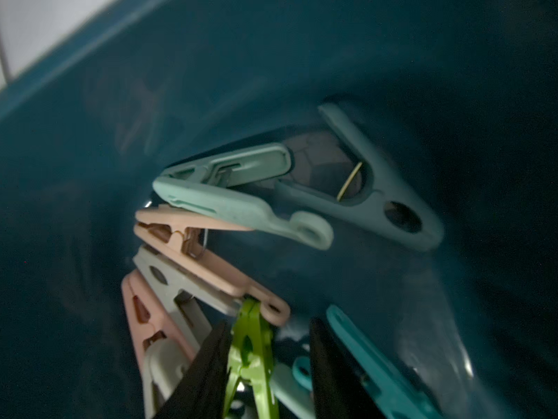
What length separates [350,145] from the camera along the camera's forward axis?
0.084 meters

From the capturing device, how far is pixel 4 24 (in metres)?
0.133

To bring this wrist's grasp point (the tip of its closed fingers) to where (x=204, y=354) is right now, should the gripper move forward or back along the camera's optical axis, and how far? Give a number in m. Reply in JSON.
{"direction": "back", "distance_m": 0.020}

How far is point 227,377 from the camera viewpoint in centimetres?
8.5

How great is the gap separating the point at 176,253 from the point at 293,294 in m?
0.051

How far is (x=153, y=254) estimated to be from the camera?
0.330 ft

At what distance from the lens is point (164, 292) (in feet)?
0.334

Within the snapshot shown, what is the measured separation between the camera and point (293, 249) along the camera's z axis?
99mm

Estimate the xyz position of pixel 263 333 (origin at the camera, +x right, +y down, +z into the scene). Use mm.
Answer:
(-6, 45, 93)

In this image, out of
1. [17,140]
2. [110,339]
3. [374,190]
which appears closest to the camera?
[17,140]

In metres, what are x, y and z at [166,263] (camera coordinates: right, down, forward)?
(-0.048, 0.022, 0.099)

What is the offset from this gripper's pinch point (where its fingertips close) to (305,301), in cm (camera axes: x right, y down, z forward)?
(1.5, -1.2, 0.3)

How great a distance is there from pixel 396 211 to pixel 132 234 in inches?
4.49

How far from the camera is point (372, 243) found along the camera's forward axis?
0.092 m

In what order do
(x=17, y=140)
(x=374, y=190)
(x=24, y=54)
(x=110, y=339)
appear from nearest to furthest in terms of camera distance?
(x=17, y=140), (x=374, y=190), (x=110, y=339), (x=24, y=54)

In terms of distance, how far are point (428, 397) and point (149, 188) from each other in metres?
0.136

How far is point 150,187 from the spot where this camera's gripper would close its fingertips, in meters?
0.079

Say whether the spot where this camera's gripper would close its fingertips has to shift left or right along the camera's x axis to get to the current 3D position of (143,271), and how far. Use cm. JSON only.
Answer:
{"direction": "left", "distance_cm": 5.7}

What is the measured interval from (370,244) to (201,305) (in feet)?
0.260

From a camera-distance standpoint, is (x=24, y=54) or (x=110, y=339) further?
(x=24, y=54)

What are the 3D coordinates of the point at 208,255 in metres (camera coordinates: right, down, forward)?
(-0.031, 0.019, 0.102)

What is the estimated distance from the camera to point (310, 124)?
9.0cm

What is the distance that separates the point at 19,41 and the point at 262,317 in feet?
0.681

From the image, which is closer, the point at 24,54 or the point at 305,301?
the point at 305,301

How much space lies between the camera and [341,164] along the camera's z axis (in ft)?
0.299

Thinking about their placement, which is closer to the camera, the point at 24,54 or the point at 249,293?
the point at 249,293
